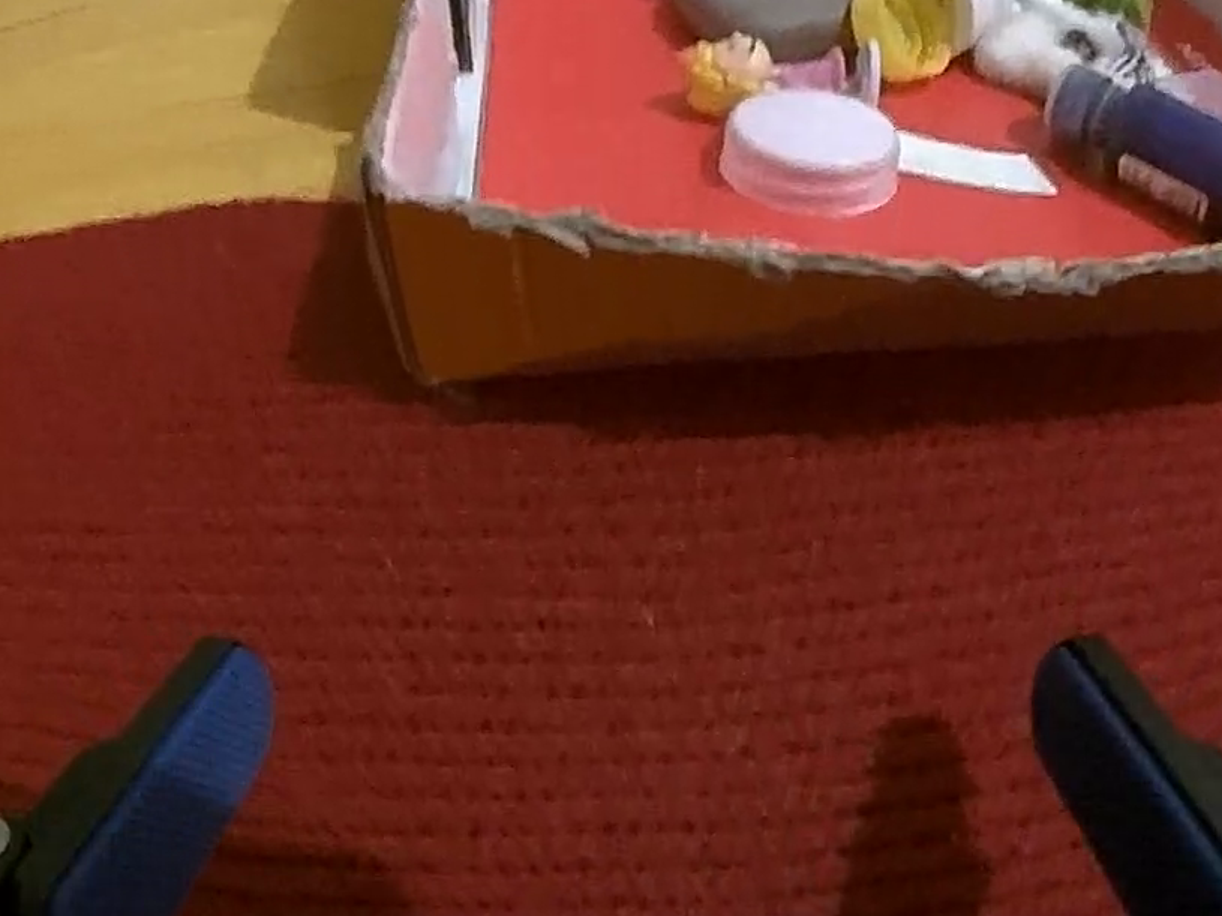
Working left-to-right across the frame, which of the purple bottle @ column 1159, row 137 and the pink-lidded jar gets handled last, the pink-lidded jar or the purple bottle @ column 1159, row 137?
The purple bottle
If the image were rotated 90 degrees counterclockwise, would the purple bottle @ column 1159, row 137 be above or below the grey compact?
Above
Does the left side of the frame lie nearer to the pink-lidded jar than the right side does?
No
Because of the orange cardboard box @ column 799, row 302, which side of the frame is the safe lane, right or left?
Left
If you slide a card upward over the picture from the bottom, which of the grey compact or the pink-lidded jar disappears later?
The grey compact
